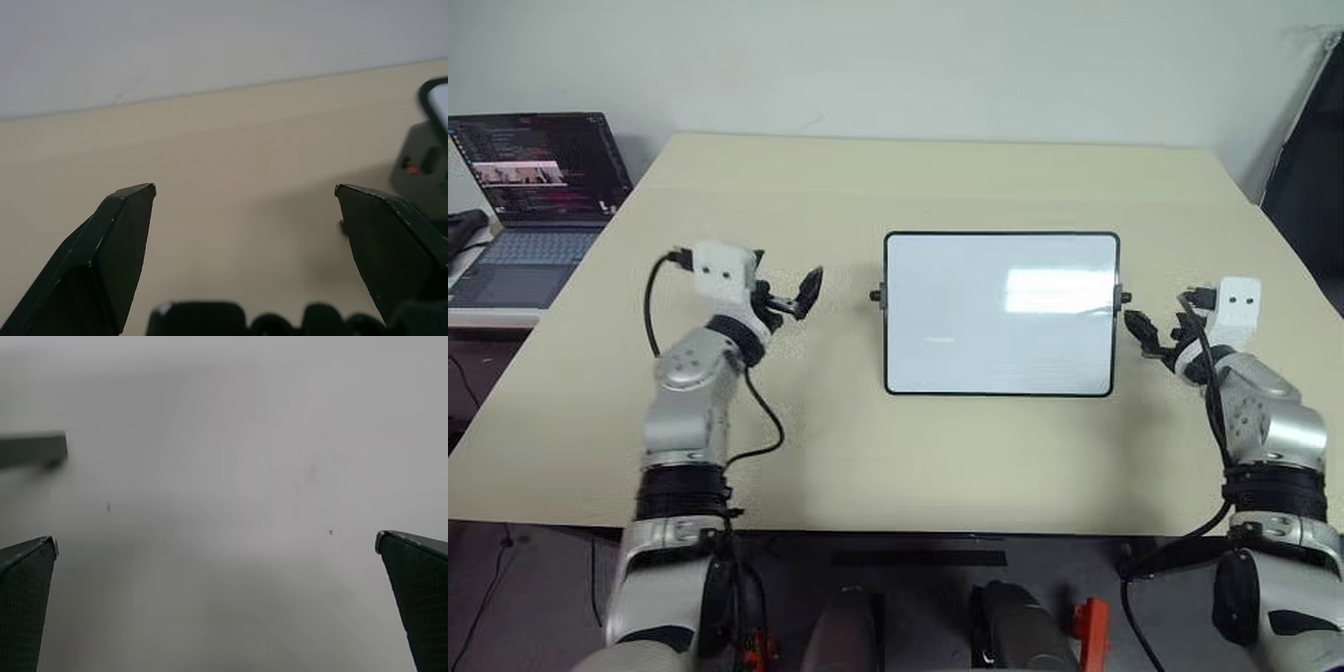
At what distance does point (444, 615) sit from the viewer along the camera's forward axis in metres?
0.08

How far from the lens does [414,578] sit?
9.4 cm

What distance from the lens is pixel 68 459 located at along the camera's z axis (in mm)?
152

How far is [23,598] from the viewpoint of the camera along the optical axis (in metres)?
0.08

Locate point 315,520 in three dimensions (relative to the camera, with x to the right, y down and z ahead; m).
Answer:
(0.025, 0.005, 0.143)

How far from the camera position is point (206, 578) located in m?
0.13

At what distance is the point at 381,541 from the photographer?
0.11 metres

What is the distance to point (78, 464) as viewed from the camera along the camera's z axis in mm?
151

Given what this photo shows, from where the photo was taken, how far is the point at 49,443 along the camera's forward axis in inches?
5.57

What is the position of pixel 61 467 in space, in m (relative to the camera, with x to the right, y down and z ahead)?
(-0.050, -0.011, 0.150)

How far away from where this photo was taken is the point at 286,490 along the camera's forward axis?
14.8 cm
